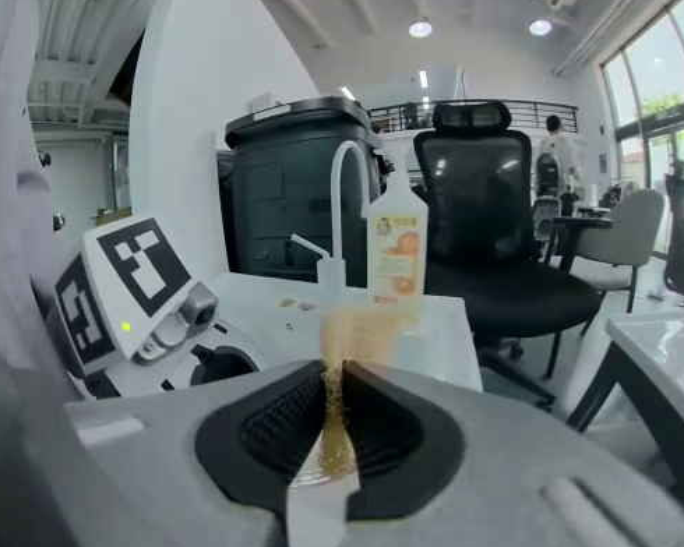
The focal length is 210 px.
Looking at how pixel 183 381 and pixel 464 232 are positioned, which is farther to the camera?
pixel 464 232

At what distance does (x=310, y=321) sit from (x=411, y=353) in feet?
0.69

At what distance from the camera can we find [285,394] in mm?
75

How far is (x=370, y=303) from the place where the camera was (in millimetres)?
384

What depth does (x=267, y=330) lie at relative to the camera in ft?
1.60

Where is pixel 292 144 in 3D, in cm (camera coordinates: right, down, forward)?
(-16.0, -41.4, 59.5)

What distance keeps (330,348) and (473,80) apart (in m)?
7.33

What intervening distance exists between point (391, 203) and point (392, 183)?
3.6 cm

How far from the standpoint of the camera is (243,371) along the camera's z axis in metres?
0.17

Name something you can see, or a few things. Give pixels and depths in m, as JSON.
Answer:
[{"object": "faucet", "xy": [338, 208], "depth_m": 0.372}, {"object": "thin tan scrubber", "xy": [339, 364], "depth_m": 0.108}]

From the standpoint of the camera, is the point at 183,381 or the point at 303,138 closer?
the point at 183,381

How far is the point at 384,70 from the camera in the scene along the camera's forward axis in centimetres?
415.4

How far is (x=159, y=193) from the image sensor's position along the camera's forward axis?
17.66 inches

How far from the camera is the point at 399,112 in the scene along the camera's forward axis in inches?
198.38

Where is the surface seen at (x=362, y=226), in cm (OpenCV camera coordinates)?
(6.5, -15.0, 66.2)

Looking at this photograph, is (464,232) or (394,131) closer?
(464,232)

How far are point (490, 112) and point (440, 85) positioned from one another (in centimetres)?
607.5

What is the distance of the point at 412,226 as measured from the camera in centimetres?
31.0
